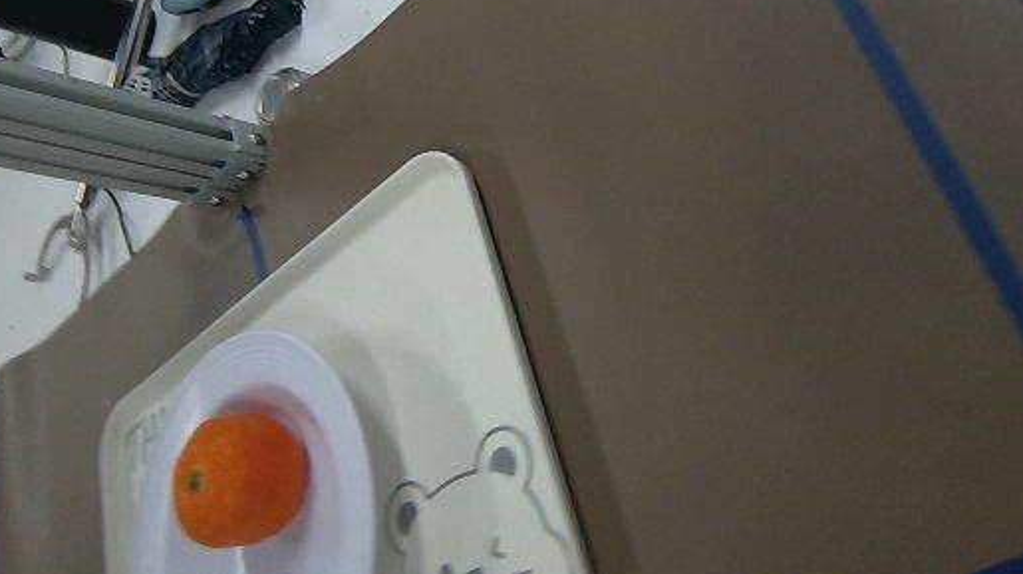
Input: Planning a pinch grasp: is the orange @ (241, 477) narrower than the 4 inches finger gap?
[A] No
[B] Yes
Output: B
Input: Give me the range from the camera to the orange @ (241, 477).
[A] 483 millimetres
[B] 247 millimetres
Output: A
